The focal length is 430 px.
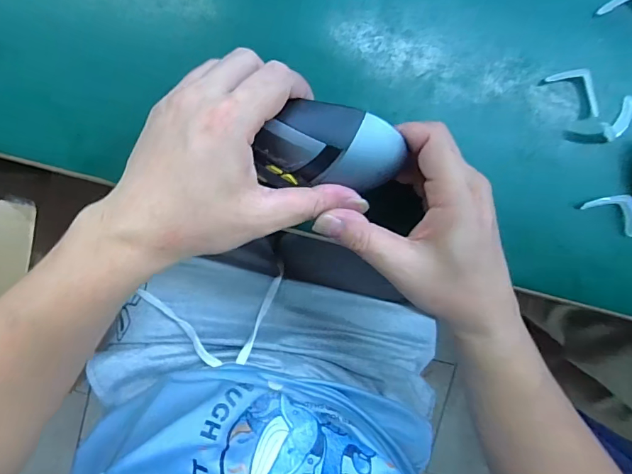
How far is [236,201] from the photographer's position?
232 millimetres

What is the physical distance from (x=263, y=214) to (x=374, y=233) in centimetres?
6.9

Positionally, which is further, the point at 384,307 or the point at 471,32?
the point at 384,307

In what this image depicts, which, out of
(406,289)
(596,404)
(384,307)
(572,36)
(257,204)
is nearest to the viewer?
(257,204)

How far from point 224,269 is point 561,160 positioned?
0.334 meters

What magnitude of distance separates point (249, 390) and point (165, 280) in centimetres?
17.1

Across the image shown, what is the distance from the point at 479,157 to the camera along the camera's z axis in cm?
33.4

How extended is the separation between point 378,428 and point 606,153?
299mm

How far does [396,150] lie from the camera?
0.258 m

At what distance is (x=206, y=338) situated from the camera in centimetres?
42.8

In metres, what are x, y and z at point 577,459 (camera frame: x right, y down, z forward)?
(0.169, 0.145, 0.290)

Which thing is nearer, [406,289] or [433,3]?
[406,289]

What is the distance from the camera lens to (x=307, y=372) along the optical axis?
16.20 inches

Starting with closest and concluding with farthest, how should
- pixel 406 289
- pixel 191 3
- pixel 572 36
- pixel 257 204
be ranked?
pixel 257 204, pixel 406 289, pixel 191 3, pixel 572 36

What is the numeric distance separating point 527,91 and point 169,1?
271 mm

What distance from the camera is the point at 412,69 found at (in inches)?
12.60

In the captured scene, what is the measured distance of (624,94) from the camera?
1.107 ft

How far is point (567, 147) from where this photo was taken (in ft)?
1.126

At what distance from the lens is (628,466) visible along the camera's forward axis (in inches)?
35.96

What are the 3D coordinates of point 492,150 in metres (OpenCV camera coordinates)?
(0.133, -0.066, 0.334)

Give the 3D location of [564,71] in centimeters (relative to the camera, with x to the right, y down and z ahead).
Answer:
(18.4, -12.3, 33.0)

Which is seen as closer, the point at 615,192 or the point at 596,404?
the point at 615,192

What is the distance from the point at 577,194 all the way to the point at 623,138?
52mm
